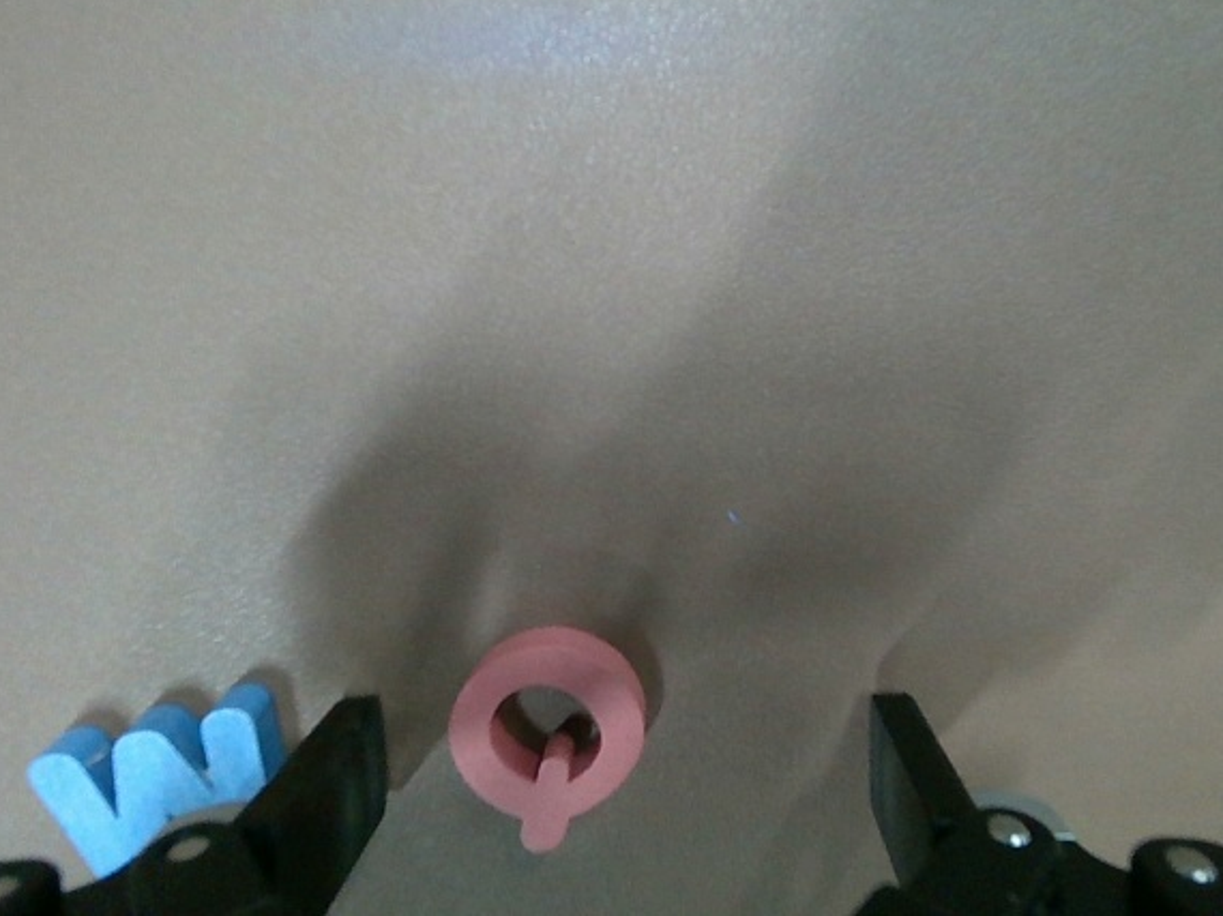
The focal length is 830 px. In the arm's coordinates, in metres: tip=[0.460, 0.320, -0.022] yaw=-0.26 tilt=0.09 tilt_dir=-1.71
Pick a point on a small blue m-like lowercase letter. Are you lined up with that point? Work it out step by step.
Small blue m-like lowercase letter: at (179, 764)
Spot straight below the gripper: (627, 706)
Gap right in the image ~ -0.073 m
Gap up in the image ~ 0.006 m (measured in the arm's xy plane; from this camera angle, the point appears below the landing spot)
Image right, in the arm's axes = (cos(yaw), sin(yaw)) = (cos(-0.26), sin(-0.26)) = (0.966, -0.257)
Image up, in the arm's axes = (-sin(yaw), cos(yaw)) = (0.257, 0.966)
Move = gap right * image right + gap up * image up = -0.073 * (0.966, -0.257) + 0.006 * (0.257, 0.966) = (-0.069, 0.025) m
New position = tip + move = (0.460, 0.320) + (-0.069, 0.025) = (0.391, 0.345) m
Distance to move = sqrt((-0.069)**2 + 0.025**2) = 0.073 m
Lined up (within 0.02 m)? 0.073 >= 0.02, so no
